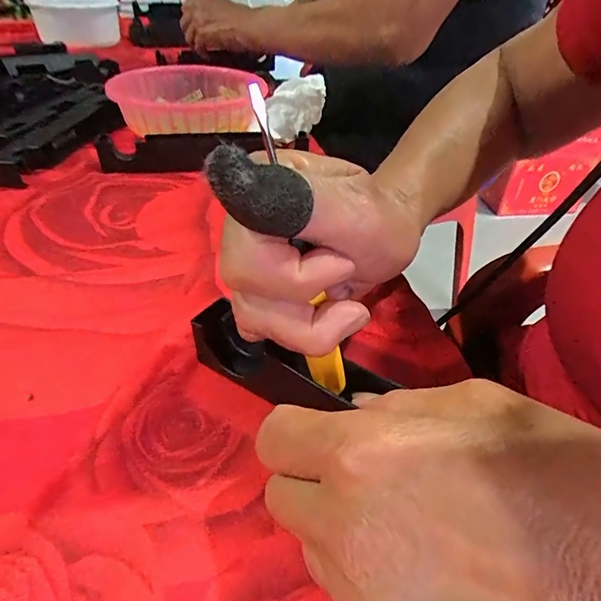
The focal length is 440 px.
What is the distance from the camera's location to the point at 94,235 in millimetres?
325

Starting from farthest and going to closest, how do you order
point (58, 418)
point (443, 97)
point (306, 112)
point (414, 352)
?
1. point (306, 112)
2. point (443, 97)
3. point (414, 352)
4. point (58, 418)

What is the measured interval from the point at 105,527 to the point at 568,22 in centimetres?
34.7

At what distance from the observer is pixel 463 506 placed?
0.111 metres

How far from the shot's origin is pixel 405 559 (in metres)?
0.111

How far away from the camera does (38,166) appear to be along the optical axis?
39.7 cm

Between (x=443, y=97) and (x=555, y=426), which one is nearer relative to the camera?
(x=555, y=426)

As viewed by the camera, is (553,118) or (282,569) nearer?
(282,569)

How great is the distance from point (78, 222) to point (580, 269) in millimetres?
339

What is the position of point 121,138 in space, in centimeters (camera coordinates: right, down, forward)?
(-19.8, -17.9, 48.3)

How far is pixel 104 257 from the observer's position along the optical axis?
11.73 inches

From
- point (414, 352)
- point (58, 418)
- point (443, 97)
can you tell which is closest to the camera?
point (58, 418)

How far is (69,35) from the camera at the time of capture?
2.734 ft

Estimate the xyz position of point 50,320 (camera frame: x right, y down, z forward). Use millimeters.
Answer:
(-142, 11, 248)

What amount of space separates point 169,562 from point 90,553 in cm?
2.9

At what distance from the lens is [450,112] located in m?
0.294

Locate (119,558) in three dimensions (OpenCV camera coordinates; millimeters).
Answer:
(-65, 93, 157)

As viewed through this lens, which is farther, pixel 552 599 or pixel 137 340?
pixel 137 340

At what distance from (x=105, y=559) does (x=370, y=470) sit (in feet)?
0.352

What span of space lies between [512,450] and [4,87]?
634 mm

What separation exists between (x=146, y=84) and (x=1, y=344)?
1.348ft

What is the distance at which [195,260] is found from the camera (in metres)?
0.297

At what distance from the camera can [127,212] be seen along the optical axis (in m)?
0.347
